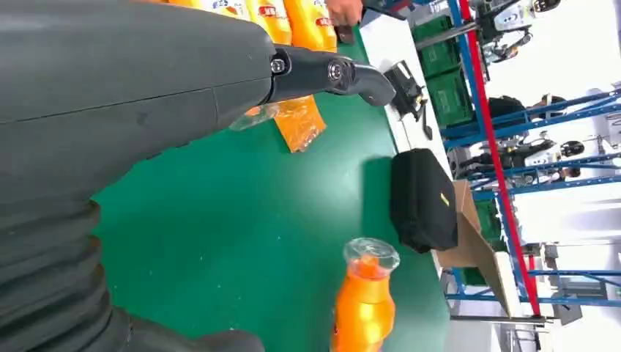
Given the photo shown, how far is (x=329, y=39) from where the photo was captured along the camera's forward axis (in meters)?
0.53

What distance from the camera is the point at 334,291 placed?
51.9 cm
